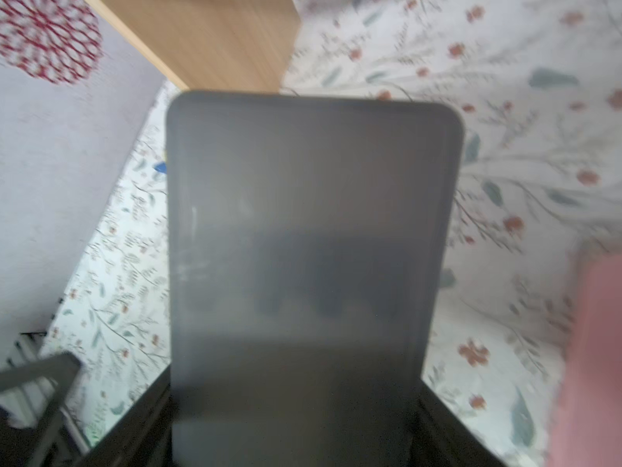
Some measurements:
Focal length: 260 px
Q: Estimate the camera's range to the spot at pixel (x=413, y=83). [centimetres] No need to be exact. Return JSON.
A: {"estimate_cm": 28}
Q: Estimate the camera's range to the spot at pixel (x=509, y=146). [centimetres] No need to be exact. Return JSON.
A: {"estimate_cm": 23}
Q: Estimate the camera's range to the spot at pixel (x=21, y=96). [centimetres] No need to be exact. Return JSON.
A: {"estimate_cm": 38}
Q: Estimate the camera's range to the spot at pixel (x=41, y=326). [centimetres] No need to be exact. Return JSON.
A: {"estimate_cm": 48}
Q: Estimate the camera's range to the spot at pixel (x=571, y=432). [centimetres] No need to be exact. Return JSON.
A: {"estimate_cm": 17}
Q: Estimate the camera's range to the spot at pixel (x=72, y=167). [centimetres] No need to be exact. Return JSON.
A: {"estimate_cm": 46}
